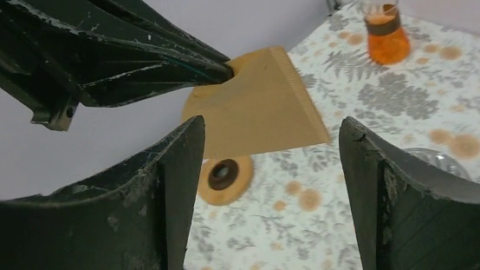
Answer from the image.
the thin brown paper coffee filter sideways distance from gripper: 7 millimeters left.
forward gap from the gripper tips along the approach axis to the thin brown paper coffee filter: 42 millimeters.
